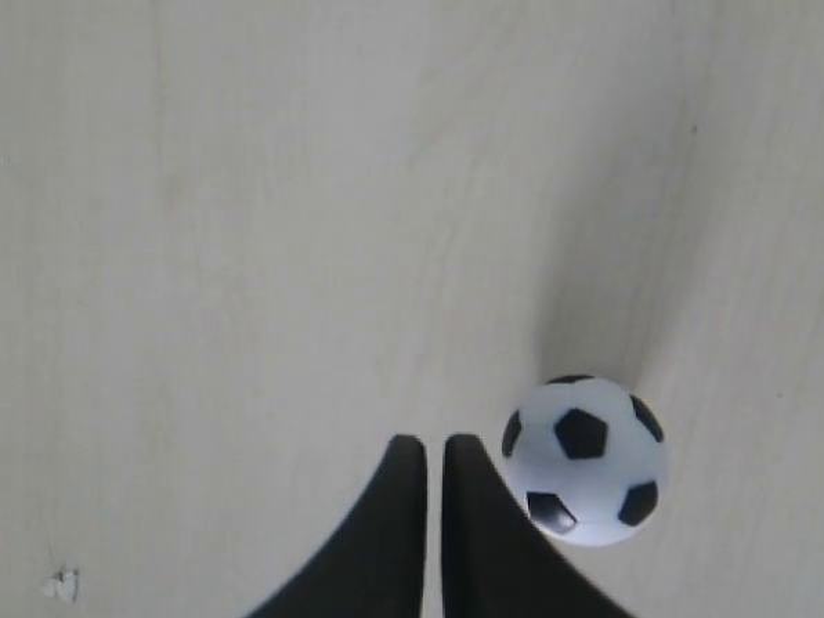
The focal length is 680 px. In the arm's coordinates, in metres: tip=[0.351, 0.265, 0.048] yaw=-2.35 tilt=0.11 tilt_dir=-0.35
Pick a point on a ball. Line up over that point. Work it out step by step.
Ball: at (585, 452)
Going straight down, the gripper lands at: (444, 381)
Offset right in the image ≈ 0.029 m
Offset up in the image ≈ -0.001 m
Image right, in the arm's axes = (cos(yaw), sin(yaw)) = (cos(-2.35), sin(-2.35)) = (-0.703, -0.711)
Image up, in the arm's axes = (-sin(yaw), cos(yaw)) = (0.711, -0.703)
Move = offset right · image right + offset up · image up = 0.029 · (-0.703, -0.711) + (-0.001) · (0.711, -0.703) = (-0.021, -0.020) m
Target = tip + move = (0.351, 0.265) + (-0.021, -0.020) = (0.330, 0.245) m
Length of the move = √((-0.021)² + (-0.020)²) = 0.029 m
Already lined up (within 0.02 m)? 0.029 ≥ 0.02, so no
